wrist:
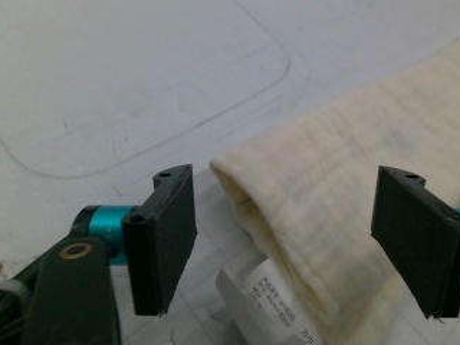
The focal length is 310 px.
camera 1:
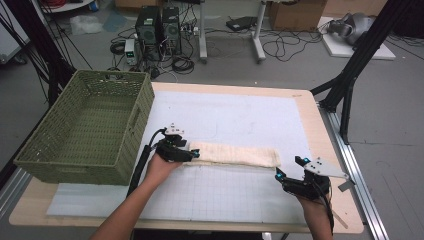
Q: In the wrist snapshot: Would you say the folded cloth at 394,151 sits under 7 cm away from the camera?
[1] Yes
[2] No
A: 2
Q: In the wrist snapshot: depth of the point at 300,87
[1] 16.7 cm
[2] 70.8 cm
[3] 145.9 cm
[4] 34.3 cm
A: 1
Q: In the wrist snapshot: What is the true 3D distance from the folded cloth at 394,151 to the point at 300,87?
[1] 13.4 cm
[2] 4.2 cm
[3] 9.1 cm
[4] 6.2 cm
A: 4
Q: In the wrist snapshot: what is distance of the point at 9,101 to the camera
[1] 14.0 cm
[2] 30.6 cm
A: 1
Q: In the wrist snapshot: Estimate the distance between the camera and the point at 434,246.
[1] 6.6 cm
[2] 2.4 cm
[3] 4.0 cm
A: 1
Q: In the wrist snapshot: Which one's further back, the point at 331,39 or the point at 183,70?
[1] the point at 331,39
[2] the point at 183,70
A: 1
